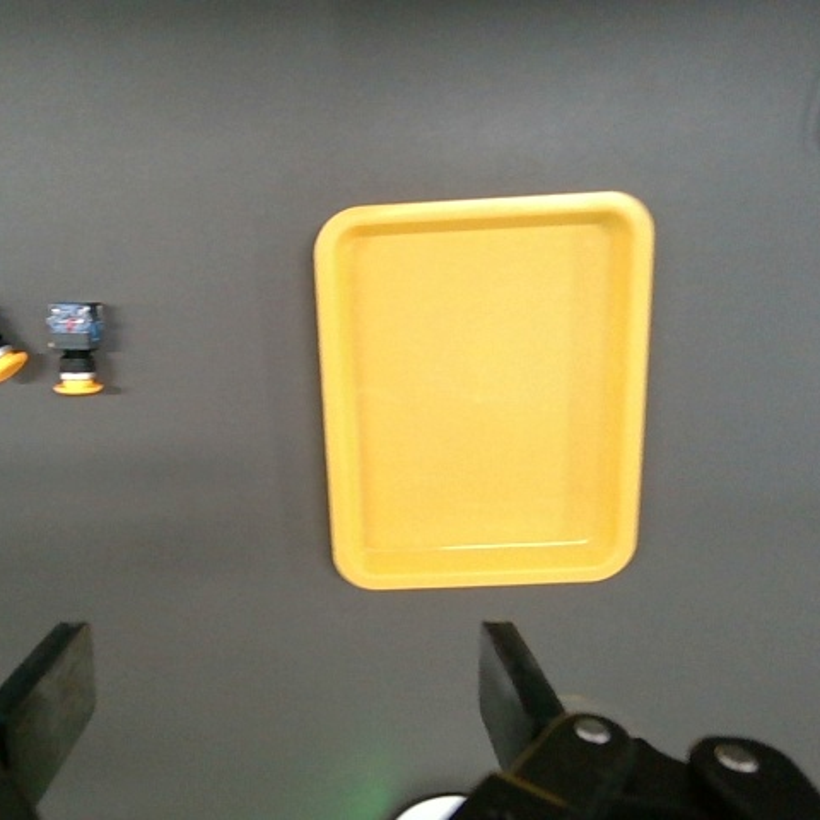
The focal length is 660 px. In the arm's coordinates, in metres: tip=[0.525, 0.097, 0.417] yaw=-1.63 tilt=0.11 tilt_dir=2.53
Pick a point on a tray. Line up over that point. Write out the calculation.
Tray: at (482, 388)
Spot straight below the gripper: (327, 384)
Error right in the picture ≈ 0.135 m
Error up in the picture ≈ -0.009 m
Picture right, in the arm's axes = (cos(yaw), sin(yaw)) = (cos(-1.63), sin(-1.63)) = (-0.059, -0.998)
Picture up, in the arm's axes = (-sin(yaw), cos(yaw)) = (0.998, -0.059)
Move = error right × picture right + error up × picture up = 0.135 × (-0.059, -0.998) + (-0.009) × (0.998, -0.059) = (-0.017, -0.134) m
New position = tip + move = (0.525, 0.097) + (-0.017, -0.134) = (0.508, -0.037) m
Distance to move = √((-0.017)² + (-0.134)²) = 0.135 m
Lined up before moving (within 0.02 m)? 0.135 ≥ 0.02, so no
